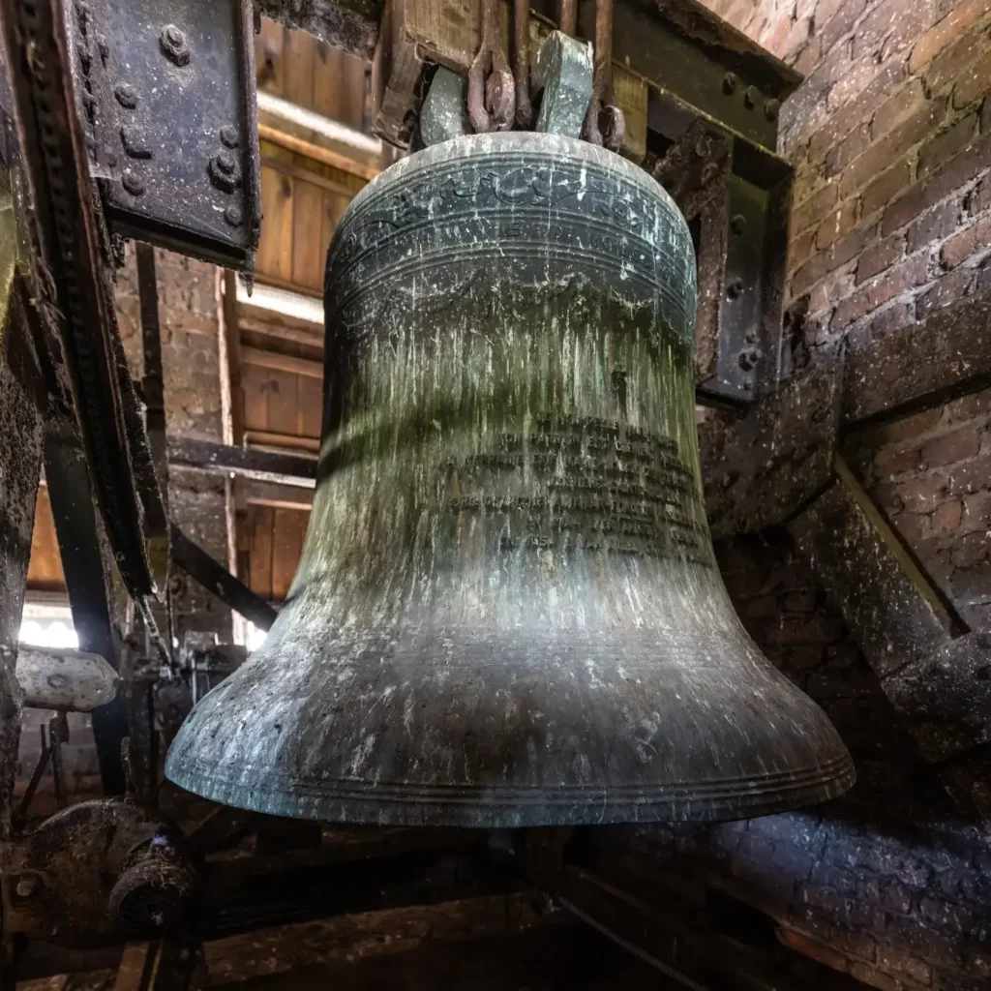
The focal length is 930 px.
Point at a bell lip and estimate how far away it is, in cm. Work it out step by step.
Pixel: (531, 802)
Opposite edges: (174, 783), (854, 783)
Size in the image = 854 − 174 = 680 px
Real size ≈ 128.0 cm
Distance = focal length × real size / size in the image = 930 × 128.0 / 680 = 175.1 cm
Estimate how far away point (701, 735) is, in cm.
185.1
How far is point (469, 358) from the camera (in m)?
2.273
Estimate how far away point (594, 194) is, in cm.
236.9
